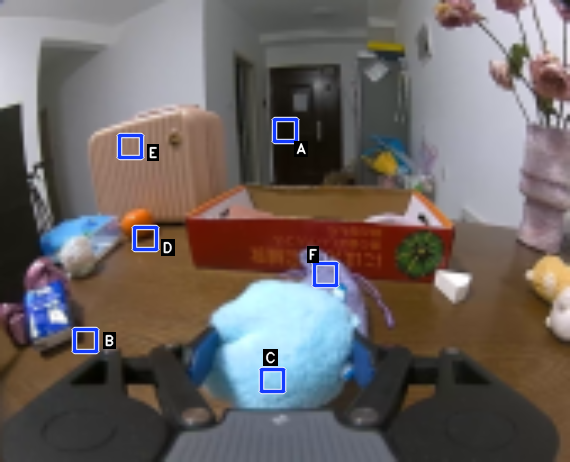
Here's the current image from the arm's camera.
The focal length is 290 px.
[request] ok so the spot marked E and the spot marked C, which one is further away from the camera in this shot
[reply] the spot marked E
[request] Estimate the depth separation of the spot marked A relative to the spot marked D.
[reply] around 413.9 cm
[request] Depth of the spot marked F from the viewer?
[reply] around 24.5 cm
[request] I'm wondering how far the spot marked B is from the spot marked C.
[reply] around 23.9 cm
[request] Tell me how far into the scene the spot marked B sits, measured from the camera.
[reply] around 22.5 cm
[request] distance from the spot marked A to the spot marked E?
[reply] around 442.3 cm
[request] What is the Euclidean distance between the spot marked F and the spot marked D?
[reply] around 40.7 cm
